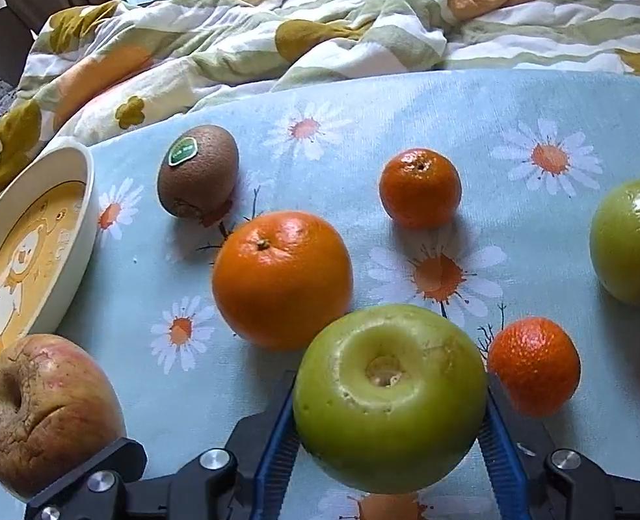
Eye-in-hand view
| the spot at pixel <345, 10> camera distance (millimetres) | 694 |
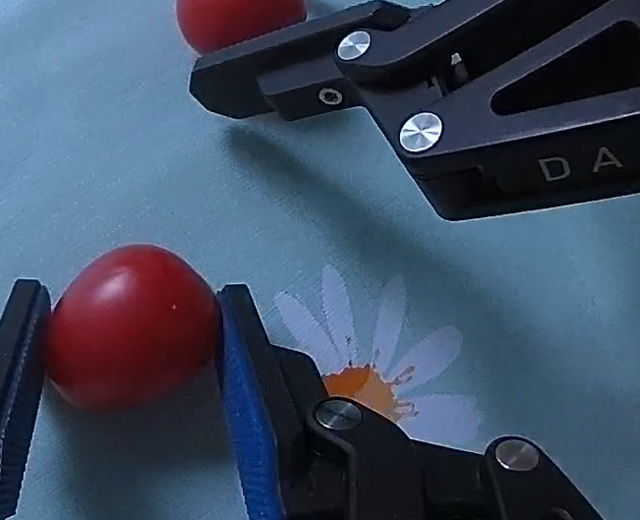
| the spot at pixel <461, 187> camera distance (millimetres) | 92 |
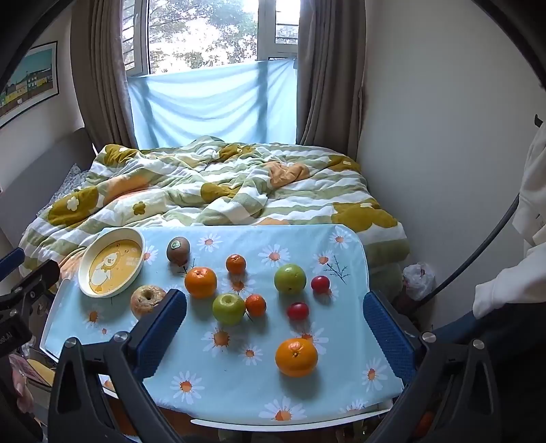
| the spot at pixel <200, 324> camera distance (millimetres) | 307 |
